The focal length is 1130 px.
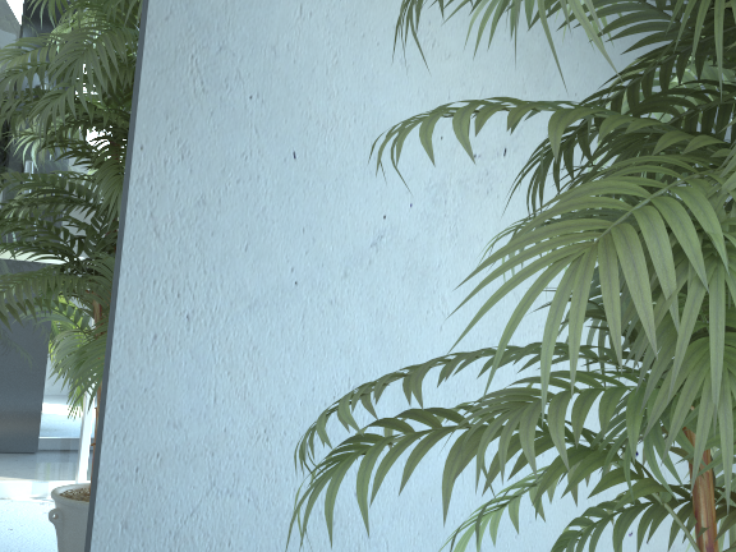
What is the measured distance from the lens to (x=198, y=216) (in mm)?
1914

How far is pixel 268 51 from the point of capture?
196 cm

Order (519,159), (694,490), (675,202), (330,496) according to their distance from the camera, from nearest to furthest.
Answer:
(675,202)
(330,496)
(694,490)
(519,159)

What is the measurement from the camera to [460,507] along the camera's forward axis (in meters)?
2.21

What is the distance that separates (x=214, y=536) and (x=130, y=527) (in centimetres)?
15

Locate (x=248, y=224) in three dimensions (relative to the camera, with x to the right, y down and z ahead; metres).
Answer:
(-0.21, -0.09, 1.96)

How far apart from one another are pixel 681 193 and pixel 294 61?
1.25 meters

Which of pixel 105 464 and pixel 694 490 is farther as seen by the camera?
pixel 105 464

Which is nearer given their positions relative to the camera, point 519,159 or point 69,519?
point 69,519

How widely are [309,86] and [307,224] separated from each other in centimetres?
24

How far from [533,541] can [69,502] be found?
3.12 ft

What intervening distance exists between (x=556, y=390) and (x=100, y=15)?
1.15m

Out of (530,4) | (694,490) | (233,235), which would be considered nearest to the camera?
(694,490)

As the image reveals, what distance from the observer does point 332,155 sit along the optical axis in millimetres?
2035

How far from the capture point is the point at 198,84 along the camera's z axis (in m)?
1.90

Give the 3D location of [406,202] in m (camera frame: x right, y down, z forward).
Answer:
(0.07, -0.14, 2.12)

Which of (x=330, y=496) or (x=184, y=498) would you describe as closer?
(x=330, y=496)

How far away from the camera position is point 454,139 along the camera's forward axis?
216 centimetres

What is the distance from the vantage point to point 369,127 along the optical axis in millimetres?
2070

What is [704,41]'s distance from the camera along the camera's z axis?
3.79ft

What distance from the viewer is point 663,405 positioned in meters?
0.76

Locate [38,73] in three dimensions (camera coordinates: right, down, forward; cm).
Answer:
(-51, -32, 179)

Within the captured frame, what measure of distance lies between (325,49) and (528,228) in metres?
1.27
